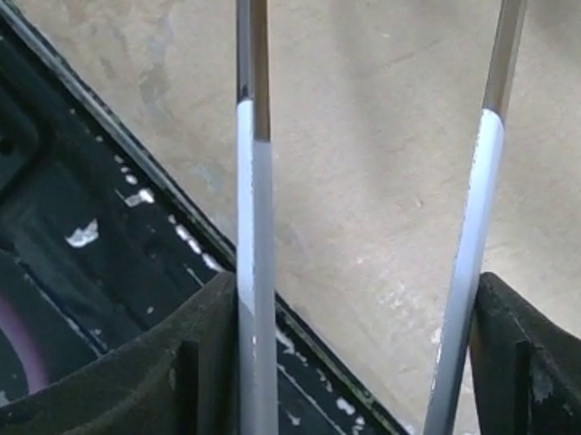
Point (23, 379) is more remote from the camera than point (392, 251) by 45 mm.
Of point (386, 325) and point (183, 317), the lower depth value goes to point (183, 317).
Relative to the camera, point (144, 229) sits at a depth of 270 mm.
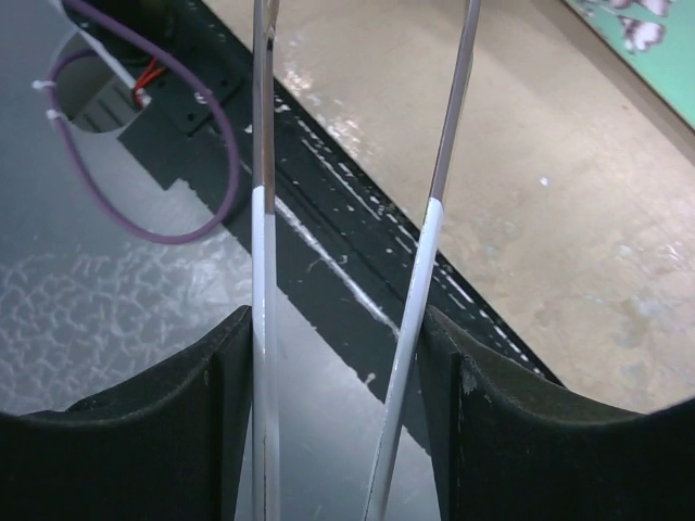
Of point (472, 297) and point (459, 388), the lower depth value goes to point (459, 388).
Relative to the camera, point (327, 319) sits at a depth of 386 mm.
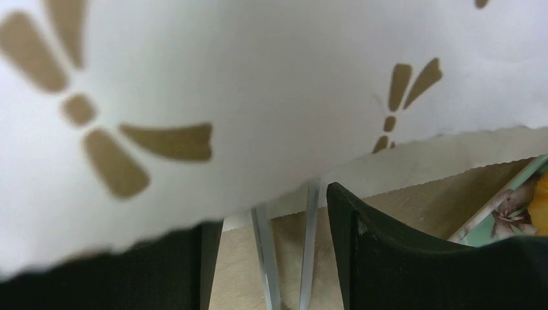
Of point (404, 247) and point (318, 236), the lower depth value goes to point (404, 247).
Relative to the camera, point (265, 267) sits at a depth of 172 mm.
